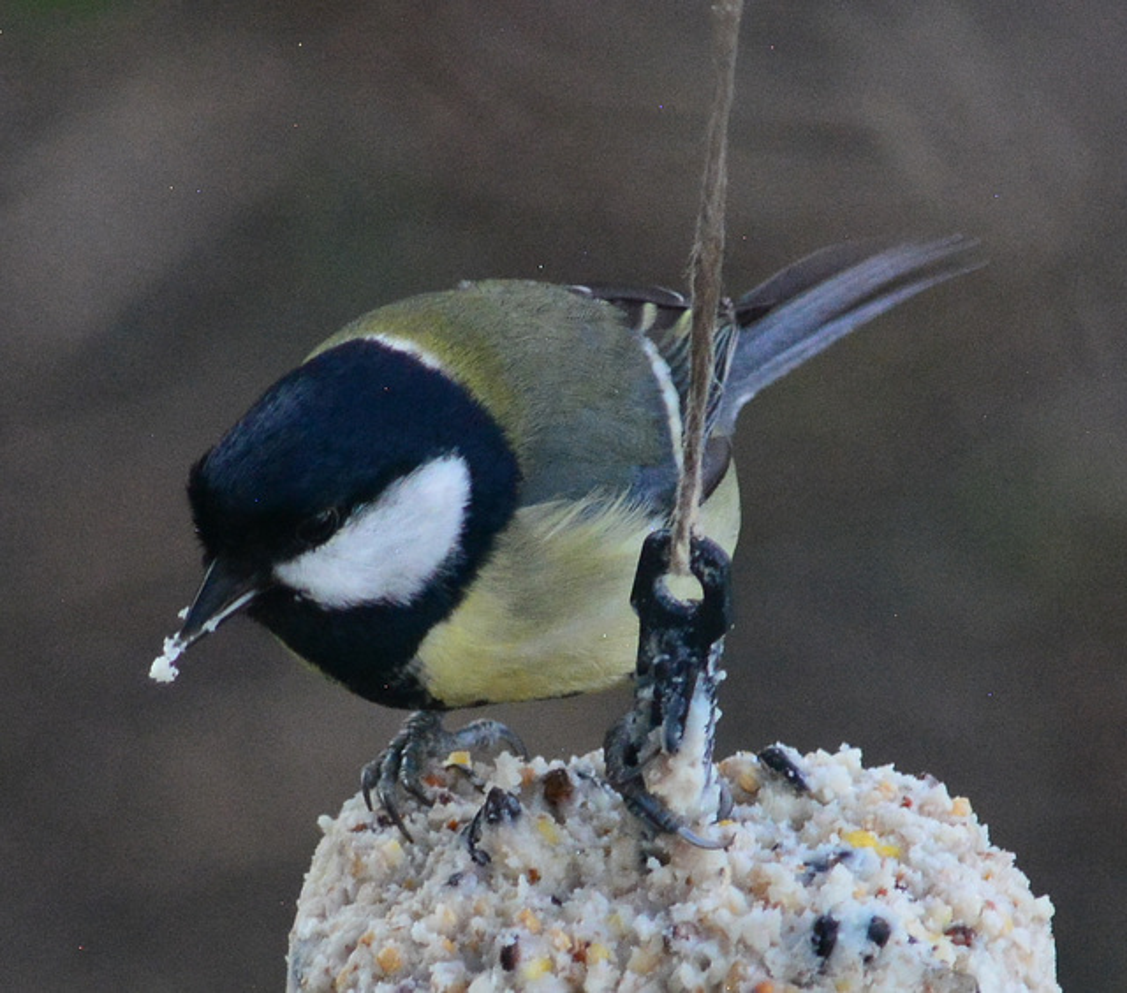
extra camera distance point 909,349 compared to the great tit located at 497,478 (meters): 0.148
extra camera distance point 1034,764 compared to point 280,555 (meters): 0.174
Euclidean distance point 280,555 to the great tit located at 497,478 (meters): 0.037
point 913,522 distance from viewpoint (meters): 0.466
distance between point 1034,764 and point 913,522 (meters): 0.051
